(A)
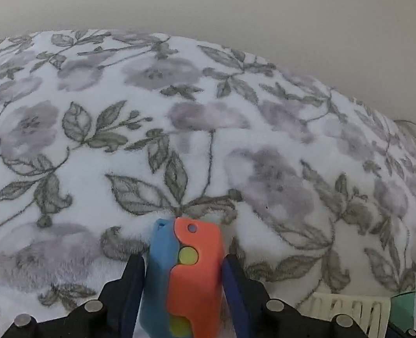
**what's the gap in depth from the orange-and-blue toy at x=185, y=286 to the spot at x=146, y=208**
4.0 centimeters

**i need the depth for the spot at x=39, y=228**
12.4 centimeters

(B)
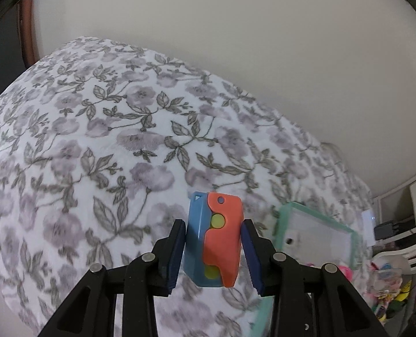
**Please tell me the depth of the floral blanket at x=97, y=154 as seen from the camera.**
24.3 centimeters

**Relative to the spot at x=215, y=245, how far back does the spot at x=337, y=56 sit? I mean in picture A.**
15.7 centimeters

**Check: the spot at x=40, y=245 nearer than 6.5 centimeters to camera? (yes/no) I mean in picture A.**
No

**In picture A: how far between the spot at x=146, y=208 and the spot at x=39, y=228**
7.5 centimeters

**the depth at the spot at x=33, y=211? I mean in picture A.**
12.9 centimeters

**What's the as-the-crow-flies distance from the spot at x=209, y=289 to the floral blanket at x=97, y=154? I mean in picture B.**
26.3 centimeters

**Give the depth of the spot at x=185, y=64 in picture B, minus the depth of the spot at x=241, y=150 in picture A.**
23.5 centimeters

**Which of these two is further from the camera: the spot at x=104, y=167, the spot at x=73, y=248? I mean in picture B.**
The spot at x=104, y=167

